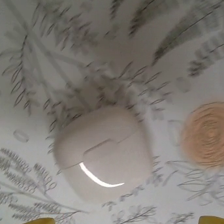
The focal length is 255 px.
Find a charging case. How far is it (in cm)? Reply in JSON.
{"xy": [101, 155], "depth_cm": 12.0}
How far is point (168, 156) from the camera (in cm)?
14.9
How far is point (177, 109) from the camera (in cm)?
14.2
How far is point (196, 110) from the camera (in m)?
0.144
